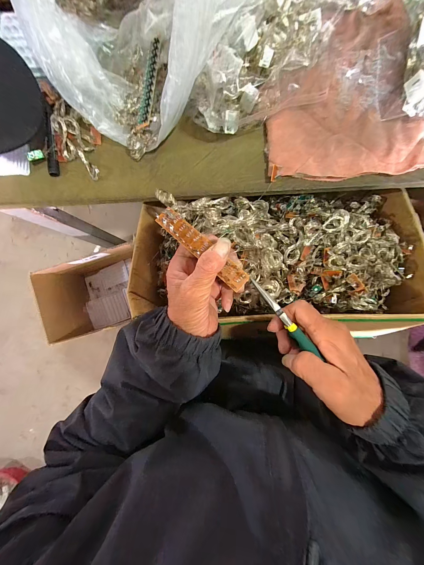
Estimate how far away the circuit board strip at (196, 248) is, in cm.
23.5
